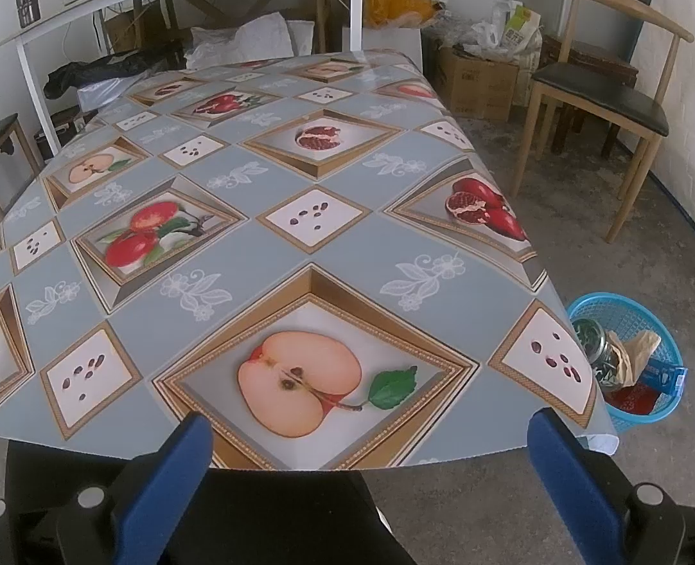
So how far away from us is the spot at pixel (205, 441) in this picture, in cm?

About 9.9 centimeters from the camera.

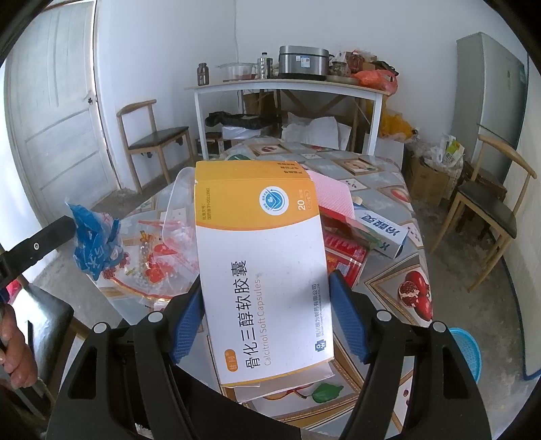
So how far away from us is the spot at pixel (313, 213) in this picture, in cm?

About 11.8 centimeters from the camera.

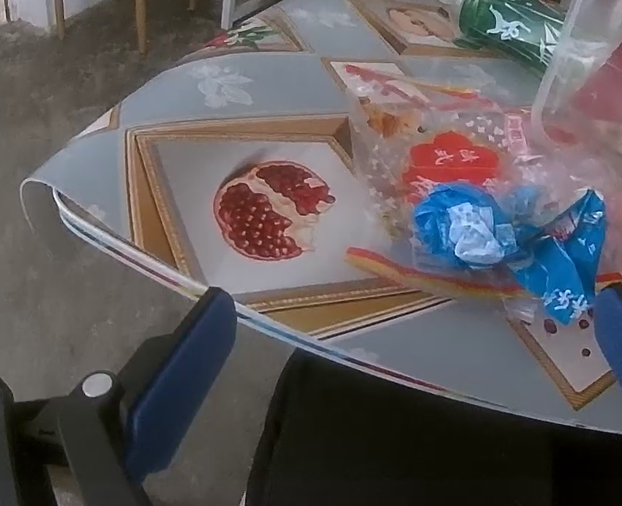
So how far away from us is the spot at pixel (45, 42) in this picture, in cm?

About 116.2 centimeters from the camera.

